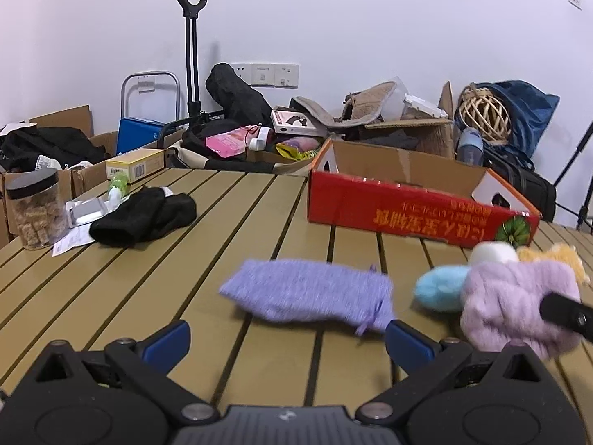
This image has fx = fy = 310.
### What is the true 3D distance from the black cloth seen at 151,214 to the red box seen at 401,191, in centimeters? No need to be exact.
Roughly 31 centimeters

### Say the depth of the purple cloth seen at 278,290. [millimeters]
Roughly 230 millimeters

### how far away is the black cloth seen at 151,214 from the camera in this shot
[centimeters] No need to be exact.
Roughly 35 centimeters

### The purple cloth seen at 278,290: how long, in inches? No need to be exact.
Roughly 5 inches

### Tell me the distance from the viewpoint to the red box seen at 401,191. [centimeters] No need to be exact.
Roughly 35 centimeters

